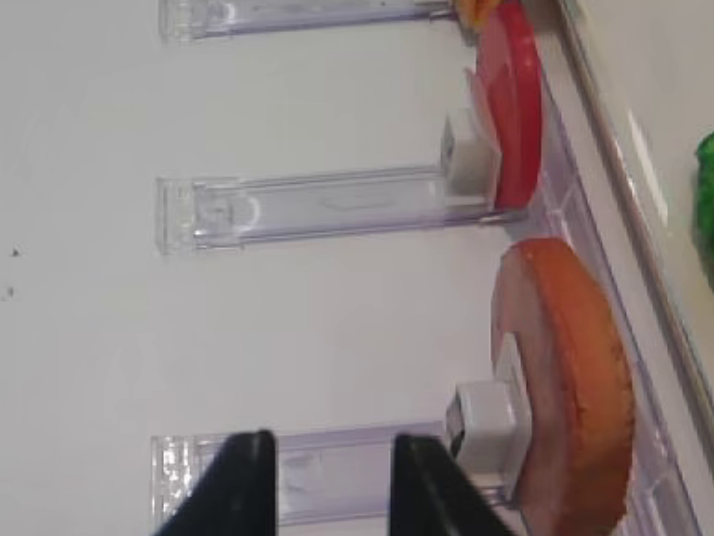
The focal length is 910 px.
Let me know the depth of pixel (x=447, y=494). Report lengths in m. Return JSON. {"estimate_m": 0.100}
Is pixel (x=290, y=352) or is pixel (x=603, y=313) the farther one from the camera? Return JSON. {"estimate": "pixel (x=290, y=352)"}
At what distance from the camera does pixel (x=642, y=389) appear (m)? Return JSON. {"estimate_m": 0.346}
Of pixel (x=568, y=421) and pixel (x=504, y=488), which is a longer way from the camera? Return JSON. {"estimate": "pixel (x=504, y=488)"}
